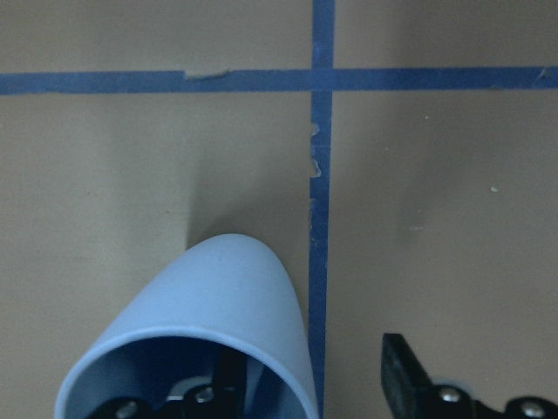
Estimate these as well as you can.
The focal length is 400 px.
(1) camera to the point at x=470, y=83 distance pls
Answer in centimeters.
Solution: It's roughly 18.8 cm from the lens.
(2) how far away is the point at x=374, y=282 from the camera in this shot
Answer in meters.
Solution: I'd estimate 0.220 m.
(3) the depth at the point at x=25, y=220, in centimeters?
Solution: Depth: 21.4 cm.
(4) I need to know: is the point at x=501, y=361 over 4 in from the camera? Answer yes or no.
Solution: Yes
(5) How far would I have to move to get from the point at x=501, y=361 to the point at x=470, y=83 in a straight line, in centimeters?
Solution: Around 15.9 cm, point to point.
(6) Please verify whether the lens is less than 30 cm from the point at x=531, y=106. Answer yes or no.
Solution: Yes
